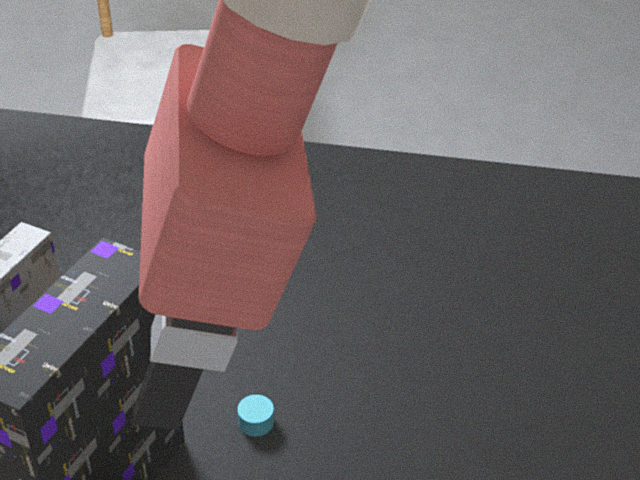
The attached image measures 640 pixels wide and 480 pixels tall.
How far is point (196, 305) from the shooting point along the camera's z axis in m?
0.34

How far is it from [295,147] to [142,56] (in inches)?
78.42

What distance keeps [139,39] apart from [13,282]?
5.079 ft

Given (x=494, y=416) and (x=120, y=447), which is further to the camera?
(x=494, y=416)

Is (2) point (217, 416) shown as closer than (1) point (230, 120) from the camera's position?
No

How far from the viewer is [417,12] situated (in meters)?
3.47

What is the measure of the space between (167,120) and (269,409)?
0.53 meters

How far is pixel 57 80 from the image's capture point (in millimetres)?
3043

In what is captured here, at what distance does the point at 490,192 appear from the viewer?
113.6 cm

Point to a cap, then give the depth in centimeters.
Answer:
(255, 415), 84.1 centimeters

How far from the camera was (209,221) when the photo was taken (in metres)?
0.32

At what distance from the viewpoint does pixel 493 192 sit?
3.727ft

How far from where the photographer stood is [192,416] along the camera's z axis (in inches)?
34.01

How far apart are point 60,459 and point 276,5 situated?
1.492ft

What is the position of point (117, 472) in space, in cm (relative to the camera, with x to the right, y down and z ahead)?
(-16.1, 18.5, 73.8)

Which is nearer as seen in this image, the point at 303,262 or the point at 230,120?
the point at 230,120

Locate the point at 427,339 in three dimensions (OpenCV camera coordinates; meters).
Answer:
(0.109, 0.101, 0.946)

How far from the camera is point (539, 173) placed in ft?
3.83
